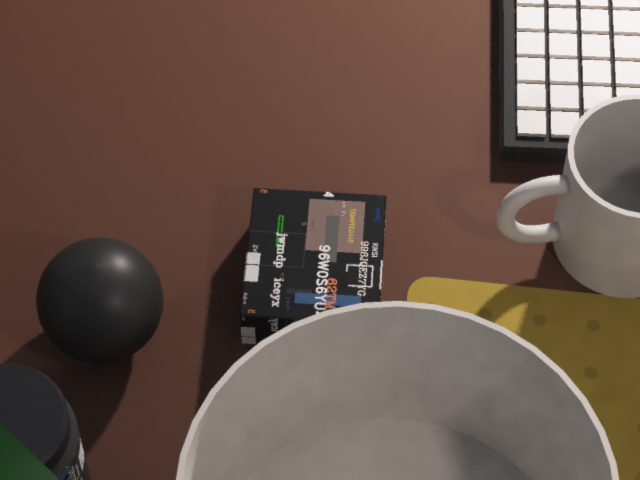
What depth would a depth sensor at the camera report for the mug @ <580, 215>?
The depth is 98 cm.

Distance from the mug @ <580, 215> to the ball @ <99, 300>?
Best guess: 25 cm.

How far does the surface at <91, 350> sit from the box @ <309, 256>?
13 cm or so.

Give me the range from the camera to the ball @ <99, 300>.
It's roughly 95 cm from the lens.

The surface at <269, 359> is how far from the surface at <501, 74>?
It's about 28 cm.

